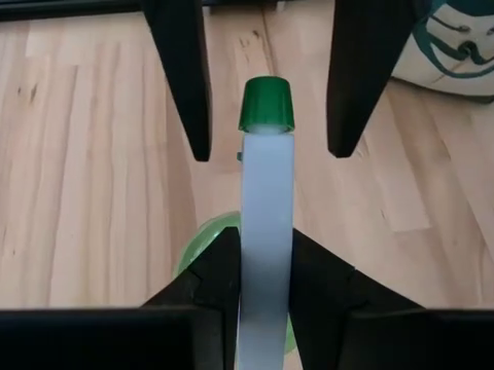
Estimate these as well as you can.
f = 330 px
| the green nozzle cap observed depth (metres) | 0.088 |
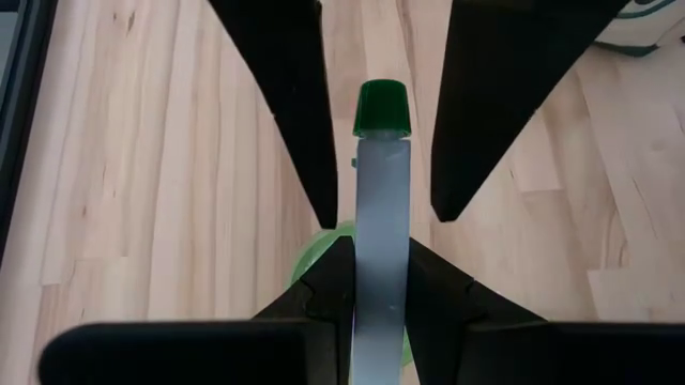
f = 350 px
| the green nozzle observed depth (metres) | 0.088 |
